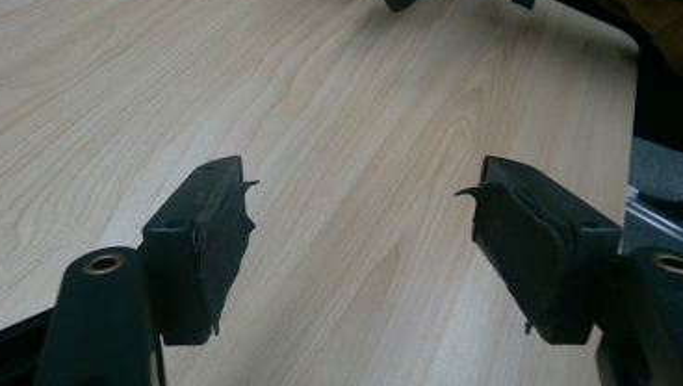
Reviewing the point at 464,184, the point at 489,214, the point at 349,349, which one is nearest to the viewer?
the point at 489,214

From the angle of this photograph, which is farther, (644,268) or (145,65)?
(145,65)

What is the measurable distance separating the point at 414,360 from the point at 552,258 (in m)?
0.128

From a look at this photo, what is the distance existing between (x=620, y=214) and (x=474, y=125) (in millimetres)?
110

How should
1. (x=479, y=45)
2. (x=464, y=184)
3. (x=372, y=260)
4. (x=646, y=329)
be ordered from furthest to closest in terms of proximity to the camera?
(x=479, y=45)
(x=464, y=184)
(x=372, y=260)
(x=646, y=329)

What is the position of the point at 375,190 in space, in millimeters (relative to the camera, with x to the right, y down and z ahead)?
(20, -2, 235)

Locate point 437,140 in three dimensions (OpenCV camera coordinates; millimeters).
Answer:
(62, -35, 265)

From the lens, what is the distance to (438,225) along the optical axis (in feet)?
0.754

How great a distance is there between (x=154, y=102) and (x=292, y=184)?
0.323 ft

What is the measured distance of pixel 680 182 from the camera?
3.906ft

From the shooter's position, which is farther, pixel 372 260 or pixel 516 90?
pixel 516 90

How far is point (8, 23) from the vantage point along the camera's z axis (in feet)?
0.822

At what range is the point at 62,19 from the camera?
0.858ft

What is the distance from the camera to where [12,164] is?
201 mm

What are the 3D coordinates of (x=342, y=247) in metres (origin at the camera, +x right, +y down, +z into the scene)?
(0.000, 0.029, 0.211)

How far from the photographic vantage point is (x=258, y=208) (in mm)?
214

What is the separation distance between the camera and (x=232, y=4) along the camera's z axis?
0.304 metres

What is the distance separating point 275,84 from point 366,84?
0.063 m

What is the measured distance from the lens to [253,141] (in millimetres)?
237

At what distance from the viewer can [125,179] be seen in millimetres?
208

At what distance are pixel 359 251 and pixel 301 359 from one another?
0.061 meters

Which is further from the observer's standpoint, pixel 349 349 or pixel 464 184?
pixel 464 184

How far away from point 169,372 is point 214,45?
209mm
